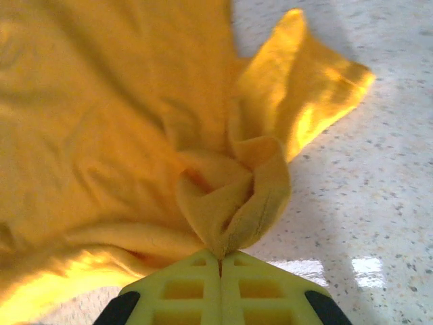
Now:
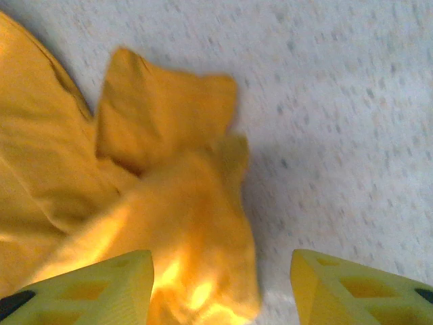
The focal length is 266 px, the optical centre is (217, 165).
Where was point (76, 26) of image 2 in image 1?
out of view
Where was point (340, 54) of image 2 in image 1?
out of view
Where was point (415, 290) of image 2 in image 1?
on the gripper
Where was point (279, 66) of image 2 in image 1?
out of view
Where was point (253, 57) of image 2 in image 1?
out of view
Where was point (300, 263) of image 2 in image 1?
on the gripper
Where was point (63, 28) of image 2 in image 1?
out of view
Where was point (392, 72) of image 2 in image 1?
out of view
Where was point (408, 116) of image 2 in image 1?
out of view
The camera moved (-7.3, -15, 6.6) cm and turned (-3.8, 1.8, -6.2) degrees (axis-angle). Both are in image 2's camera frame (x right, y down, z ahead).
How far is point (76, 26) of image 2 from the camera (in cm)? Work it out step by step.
Same point in image 1: out of view, so can't triangulate
Depth by eye ≈ 19.2 cm
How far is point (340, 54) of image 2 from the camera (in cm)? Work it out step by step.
Same point in image 1: out of view, so can't triangulate
Depth by eye ≈ 14.4 cm
